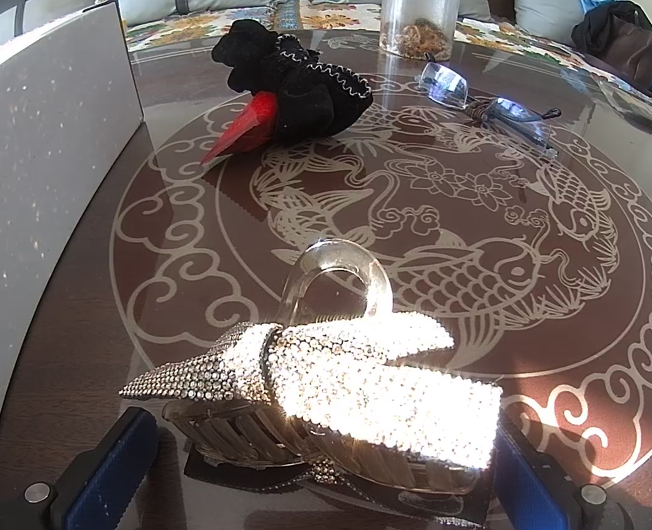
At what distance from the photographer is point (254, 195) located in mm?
182

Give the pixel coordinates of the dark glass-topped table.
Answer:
[599,272]

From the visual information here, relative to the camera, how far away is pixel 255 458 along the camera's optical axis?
9.0 cm

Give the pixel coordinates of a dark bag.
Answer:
[630,41]

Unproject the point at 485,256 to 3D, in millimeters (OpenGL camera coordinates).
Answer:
(71, 5, -159)

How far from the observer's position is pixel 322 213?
174 millimetres

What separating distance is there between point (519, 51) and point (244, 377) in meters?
0.970

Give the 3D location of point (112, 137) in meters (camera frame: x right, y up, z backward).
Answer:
(-0.132, 0.083, -0.202)

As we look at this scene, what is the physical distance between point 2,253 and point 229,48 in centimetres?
16.6

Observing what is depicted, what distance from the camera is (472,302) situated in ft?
0.466

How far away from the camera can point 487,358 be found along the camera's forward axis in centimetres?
12.6

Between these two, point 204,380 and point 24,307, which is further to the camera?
point 24,307

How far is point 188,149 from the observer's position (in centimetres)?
21.5

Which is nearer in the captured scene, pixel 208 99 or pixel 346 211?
pixel 346 211

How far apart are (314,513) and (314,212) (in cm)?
12.6

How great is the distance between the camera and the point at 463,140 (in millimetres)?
230

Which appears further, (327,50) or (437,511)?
(327,50)

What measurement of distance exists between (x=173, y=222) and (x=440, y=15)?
345 millimetres

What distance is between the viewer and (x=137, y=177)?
7.74 inches
